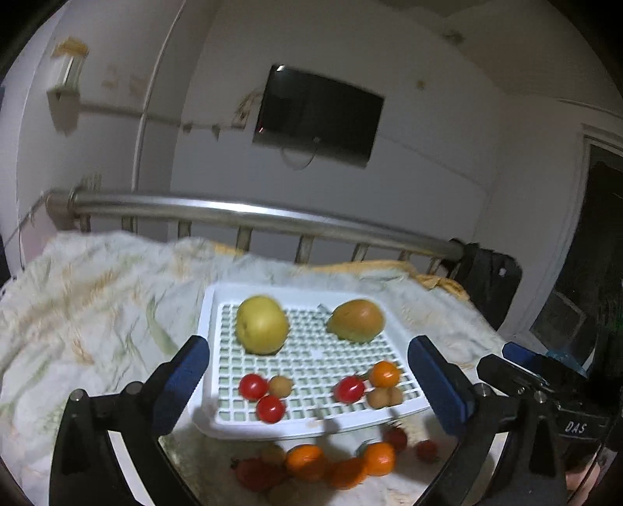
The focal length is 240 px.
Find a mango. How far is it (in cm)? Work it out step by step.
Pixel: (356, 320)
Edge pixels: (346, 340), (370, 300)
Size in pixels = √((370 − 346)² + (340 − 300)²) = 47 px
Real size ≈ 6.9 cm
Depth = focal length × real size ÷ size in pixels = 240 × 6.9 ÷ 47 = 35.2 cm
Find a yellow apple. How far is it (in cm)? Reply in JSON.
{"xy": [262, 324], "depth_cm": 26.5}
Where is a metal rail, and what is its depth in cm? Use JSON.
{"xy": [249, 214], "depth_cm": 47.0}
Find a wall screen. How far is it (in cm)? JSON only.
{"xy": [317, 115], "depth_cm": 122.0}
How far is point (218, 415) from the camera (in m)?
0.197
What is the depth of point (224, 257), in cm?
46.3
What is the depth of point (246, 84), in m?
1.092
